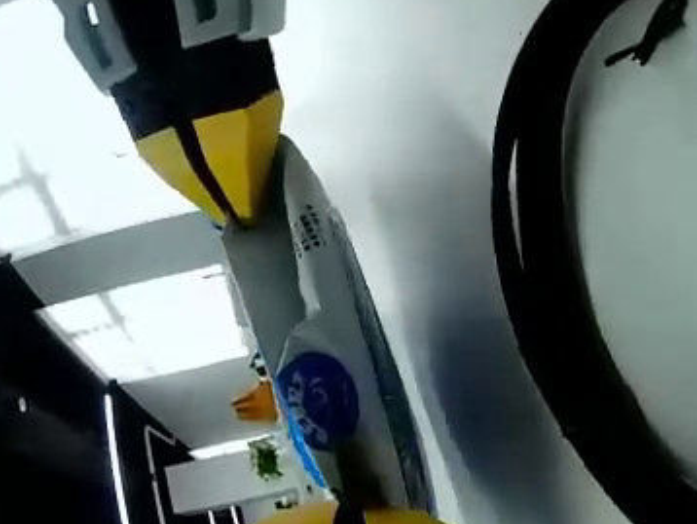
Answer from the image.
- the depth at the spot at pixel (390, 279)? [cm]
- Its depth is about 26.9 centimetres.
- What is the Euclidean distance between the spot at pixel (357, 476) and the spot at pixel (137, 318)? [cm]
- ~427.1 centimetres
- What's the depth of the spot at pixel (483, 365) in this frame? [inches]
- It's roughly 6.8 inches from the lens.
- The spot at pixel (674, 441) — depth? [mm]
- Approximately 72 millimetres.
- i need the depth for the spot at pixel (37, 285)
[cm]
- The depth is 293.3 centimetres.
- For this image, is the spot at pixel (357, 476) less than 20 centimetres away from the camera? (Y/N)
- Y
